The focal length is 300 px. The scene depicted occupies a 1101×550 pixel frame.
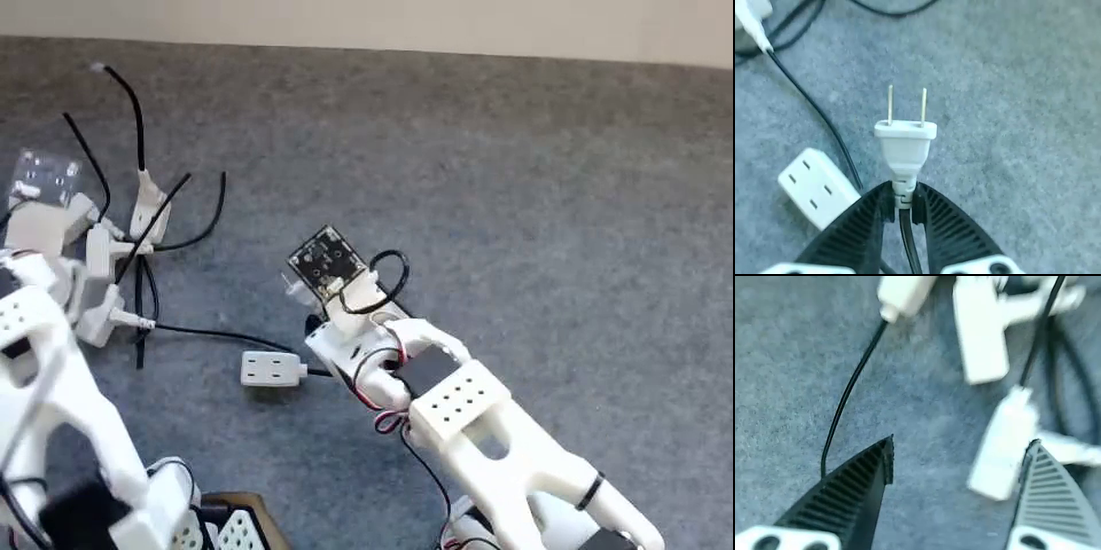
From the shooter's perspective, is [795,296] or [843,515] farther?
[795,296]

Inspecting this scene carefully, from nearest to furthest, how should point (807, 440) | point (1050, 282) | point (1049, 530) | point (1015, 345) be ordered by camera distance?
point (1049, 530) < point (1050, 282) < point (1015, 345) < point (807, 440)

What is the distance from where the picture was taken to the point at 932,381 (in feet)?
0.677

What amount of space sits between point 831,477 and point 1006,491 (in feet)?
0.327

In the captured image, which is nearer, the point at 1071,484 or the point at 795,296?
the point at 1071,484

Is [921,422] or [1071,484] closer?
[1071,484]

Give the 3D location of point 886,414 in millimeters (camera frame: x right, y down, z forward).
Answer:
(-23, 1, 221)

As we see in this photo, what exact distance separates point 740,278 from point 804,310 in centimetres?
9.0

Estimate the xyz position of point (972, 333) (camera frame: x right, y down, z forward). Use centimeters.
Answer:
(2.9, -4.2, 15.8)

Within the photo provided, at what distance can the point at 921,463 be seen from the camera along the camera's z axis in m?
0.212

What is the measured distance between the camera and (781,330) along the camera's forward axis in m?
0.258

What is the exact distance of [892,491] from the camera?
0.221m

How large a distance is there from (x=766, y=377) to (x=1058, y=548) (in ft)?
0.878

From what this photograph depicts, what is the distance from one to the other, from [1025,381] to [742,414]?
254mm

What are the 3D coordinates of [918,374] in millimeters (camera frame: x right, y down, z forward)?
(0, -27, 210)

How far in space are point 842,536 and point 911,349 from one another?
0.501 feet

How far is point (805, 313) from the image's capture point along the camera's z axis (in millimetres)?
248

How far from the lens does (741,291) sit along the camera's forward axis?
0.911 feet

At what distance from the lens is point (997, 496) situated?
0.163m

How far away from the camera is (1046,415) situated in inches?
7.10

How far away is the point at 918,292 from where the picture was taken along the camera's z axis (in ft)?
0.574

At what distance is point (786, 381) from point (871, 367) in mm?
87

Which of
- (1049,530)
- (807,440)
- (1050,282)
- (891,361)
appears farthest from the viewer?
(807,440)
